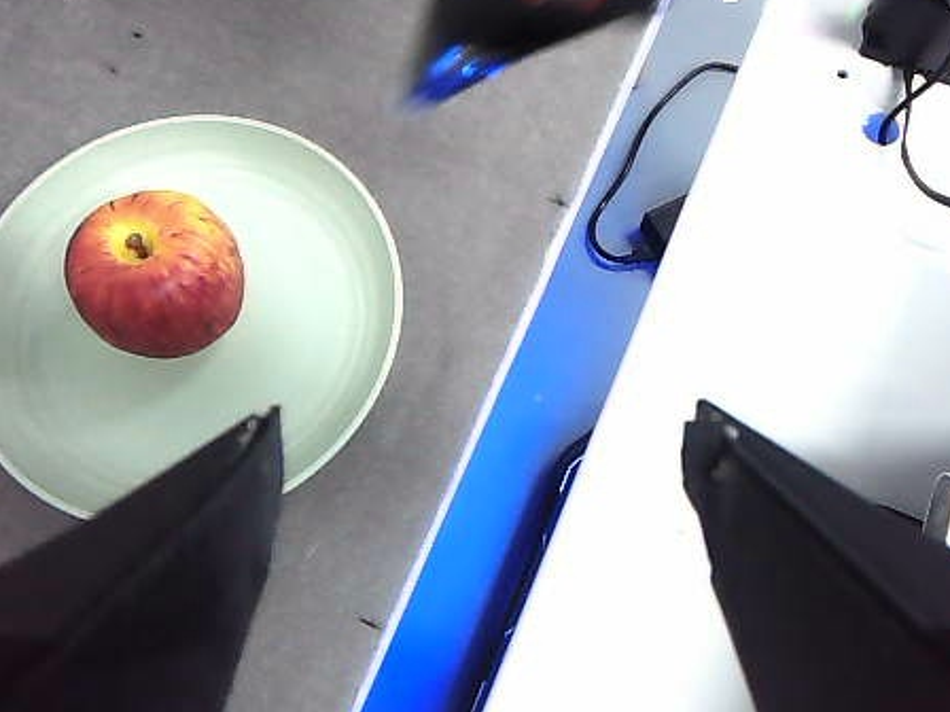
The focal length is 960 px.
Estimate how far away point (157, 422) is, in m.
0.44
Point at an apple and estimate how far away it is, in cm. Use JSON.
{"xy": [153, 261], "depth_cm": 38.5}
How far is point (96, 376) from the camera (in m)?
0.45
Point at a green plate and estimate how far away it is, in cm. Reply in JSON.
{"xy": [81, 418], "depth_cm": 44.1}
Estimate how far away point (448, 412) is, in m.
0.45
